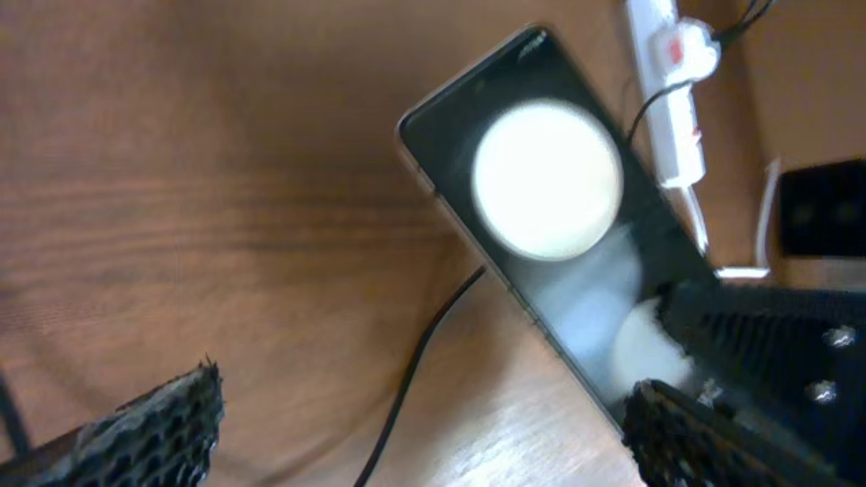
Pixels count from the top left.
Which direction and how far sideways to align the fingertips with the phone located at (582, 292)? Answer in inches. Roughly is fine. right by 2 in
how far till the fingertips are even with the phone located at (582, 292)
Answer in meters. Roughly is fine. 0.06 m
